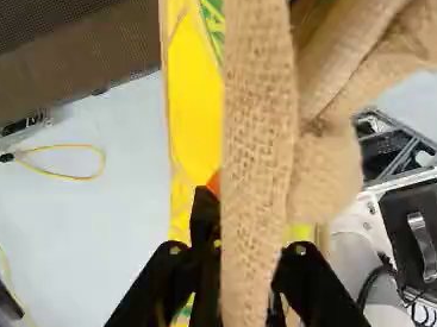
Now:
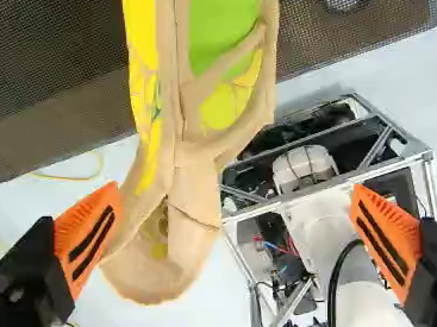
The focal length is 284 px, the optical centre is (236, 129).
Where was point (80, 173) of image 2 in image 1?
[80, 170]
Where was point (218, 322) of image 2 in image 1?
out of view
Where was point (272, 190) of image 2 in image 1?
hidden
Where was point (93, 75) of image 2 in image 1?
[78, 15]
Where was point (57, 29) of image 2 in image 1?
out of view
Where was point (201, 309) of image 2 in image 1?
out of view
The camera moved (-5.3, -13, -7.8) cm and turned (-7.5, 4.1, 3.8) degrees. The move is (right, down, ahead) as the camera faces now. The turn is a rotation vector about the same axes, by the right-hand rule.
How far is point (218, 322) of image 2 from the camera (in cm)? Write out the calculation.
Match in image 1: out of view, so can't triangulate
Estimated depth ≈ 180.3 cm
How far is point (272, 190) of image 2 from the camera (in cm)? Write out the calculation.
Match in image 1: hidden, so can't triangulate
Estimated depth ≈ 79.4 cm
